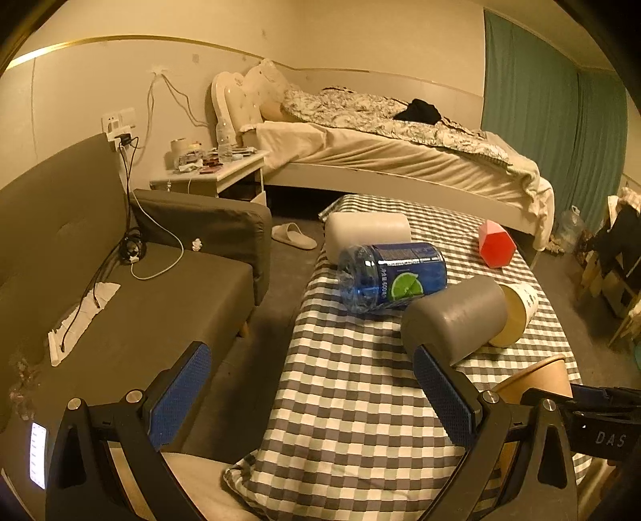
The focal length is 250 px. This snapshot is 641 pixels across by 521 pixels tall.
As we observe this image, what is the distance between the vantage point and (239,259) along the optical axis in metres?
0.70

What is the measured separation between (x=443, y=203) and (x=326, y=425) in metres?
1.30

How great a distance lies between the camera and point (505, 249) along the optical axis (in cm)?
31.0

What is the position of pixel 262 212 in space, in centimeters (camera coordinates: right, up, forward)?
(-13.2, 17.0, 64.8)

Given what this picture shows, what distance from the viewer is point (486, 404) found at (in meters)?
0.06

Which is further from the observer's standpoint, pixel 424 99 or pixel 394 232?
pixel 424 99

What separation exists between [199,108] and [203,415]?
1.42m

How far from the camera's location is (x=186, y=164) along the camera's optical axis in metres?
0.87

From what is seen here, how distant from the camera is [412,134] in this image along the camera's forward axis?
107.9 centimetres

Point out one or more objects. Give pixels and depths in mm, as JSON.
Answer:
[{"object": "grey sofa", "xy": [123, 291], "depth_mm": 554}, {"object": "bed", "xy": [400, 155], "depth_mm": 1094}]

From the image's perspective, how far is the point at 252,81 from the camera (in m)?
1.26

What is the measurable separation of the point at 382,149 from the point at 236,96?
2.956 ft

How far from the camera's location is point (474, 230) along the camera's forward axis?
0.43 meters

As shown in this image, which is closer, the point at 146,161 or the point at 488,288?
the point at 488,288

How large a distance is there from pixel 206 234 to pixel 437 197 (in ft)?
3.65

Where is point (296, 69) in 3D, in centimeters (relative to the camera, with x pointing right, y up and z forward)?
(-16.5, 225.3, 200.9)

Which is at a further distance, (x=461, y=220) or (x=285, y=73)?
(x=285, y=73)

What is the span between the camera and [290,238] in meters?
1.29
